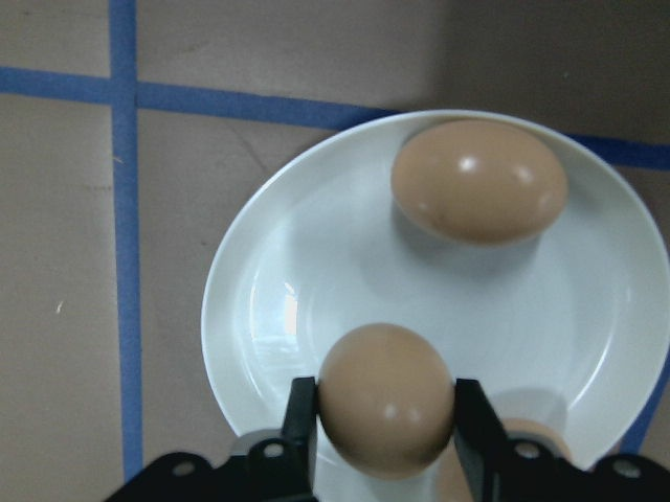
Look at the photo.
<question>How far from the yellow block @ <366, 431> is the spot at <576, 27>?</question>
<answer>no yellow block visible</answer>
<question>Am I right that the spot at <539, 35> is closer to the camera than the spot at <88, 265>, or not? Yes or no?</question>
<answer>yes</answer>
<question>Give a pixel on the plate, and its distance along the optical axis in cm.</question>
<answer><304, 282>, 20.2cm</answer>
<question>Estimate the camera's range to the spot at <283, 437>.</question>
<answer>11.7cm</answer>
